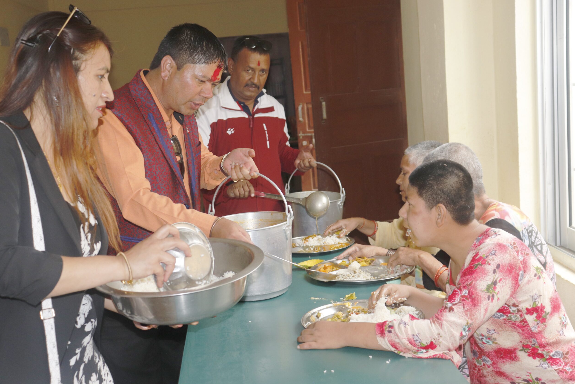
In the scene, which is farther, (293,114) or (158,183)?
(293,114)

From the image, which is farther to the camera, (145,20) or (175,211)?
(145,20)

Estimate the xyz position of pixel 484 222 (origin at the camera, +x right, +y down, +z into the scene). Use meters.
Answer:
(0.78, 0.12, 1.87)

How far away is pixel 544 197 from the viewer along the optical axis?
2.57m

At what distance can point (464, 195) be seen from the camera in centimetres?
154

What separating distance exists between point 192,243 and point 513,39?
2.18 m

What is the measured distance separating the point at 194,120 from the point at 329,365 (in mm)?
1496

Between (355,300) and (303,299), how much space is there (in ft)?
0.67

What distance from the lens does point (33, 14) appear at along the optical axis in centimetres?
574

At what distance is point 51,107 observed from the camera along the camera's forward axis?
1141 millimetres

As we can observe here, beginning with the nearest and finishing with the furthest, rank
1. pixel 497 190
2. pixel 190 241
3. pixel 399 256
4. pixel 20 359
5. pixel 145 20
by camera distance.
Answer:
1. pixel 20 359
2. pixel 190 241
3. pixel 399 256
4. pixel 497 190
5. pixel 145 20

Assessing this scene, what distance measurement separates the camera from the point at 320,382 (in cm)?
122

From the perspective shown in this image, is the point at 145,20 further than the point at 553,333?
Yes

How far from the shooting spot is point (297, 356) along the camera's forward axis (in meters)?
1.36

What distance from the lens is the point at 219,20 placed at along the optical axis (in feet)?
21.4

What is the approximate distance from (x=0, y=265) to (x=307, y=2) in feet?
12.6

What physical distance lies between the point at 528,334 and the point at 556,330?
9 cm

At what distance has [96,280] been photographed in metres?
1.02

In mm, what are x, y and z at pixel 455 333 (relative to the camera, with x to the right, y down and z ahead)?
(465, 390, 1303)

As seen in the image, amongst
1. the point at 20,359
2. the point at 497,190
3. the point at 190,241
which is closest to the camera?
the point at 20,359

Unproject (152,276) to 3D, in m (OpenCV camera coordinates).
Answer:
(-0.38, 0.24, 1.32)

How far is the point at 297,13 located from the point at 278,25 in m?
2.27

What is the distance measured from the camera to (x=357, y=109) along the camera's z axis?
4.59m
